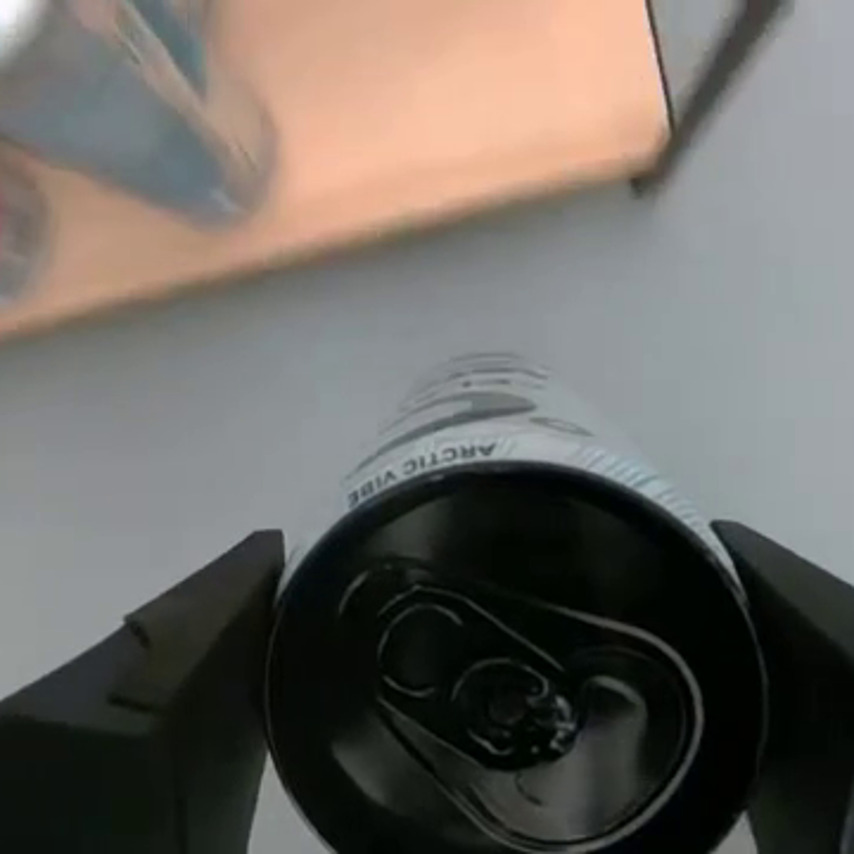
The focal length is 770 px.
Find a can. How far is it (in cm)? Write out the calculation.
Location: (515, 679)
Edges: (279, 601), (744, 604)
Size in the image = sqrt((744 - 279)^2 + (604 - 601)^2) = 465 px
Actual size ≈ 4.9 cm
Distance = focal length * actual size / size in the image = 770 * 4.9 / 465 = 8.1 cm
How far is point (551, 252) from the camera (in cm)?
29.4
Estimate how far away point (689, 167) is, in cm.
28.3
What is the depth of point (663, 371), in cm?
28.6
